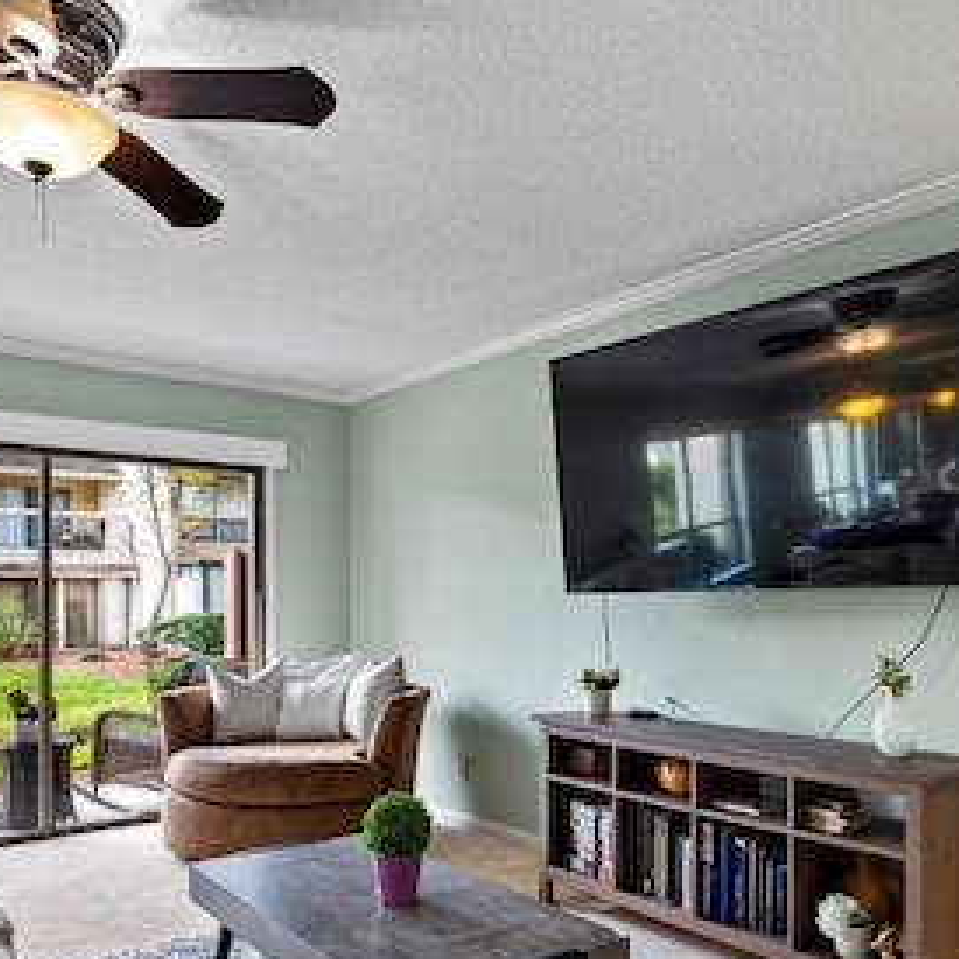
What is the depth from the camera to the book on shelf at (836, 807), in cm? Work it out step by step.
Edge pixels: (802, 816), (870, 816)
Physical span parallel to the image plane ≈ 19.9 cm
Span in the image = 870 - 802 = 68 px
Focal length ≈ 940 px
Depth = focal length * physical span / span in the image = 940 * 19.9 / 68 = 275.1 cm
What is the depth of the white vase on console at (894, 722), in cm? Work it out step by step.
Edge pixels: (892, 680), (901, 758)
Physical span parallel to the image plane ≈ 22.1 cm
Span in the image = sqrt((901 - 892)^2 + (758 - 680)^2) = 79 px
Depth = focal length * physical span / span in the image = 940 * 22.1 / 79 = 263.0 cm
